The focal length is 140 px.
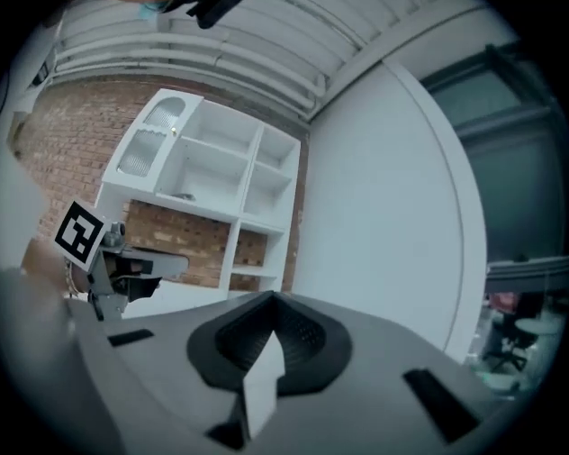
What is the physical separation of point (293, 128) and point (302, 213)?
0.951 meters

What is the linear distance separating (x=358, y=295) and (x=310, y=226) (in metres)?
0.608

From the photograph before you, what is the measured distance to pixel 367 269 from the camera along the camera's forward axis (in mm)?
611

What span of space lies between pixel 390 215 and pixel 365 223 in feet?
0.442

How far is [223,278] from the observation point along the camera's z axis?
0.654 m

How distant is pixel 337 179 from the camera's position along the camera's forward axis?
3.025ft

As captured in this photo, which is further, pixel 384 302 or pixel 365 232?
pixel 365 232

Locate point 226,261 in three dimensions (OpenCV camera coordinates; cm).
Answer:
(-30.9, 18.3, 68.0)

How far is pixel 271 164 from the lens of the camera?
101.3 cm

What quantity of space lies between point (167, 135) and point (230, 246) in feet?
2.136

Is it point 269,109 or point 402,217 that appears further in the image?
point 269,109

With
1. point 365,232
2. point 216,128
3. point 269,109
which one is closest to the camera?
point 365,232

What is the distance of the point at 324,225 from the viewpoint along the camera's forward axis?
942 millimetres

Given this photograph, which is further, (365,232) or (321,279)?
(321,279)

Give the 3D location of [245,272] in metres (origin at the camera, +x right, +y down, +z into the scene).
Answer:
(-0.187, 0.217, 0.622)

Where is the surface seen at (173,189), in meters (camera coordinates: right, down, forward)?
(-0.645, -0.223, 0.643)

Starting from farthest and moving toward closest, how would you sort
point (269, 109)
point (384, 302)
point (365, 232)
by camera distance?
point (269, 109), point (365, 232), point (384, 302)

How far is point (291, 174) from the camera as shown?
842 millimetres

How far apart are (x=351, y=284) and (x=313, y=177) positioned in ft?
2.990

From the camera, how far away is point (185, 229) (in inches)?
29.14

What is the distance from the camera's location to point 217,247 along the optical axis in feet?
2.740

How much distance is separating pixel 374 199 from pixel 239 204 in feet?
2.334

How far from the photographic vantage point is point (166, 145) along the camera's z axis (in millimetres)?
451
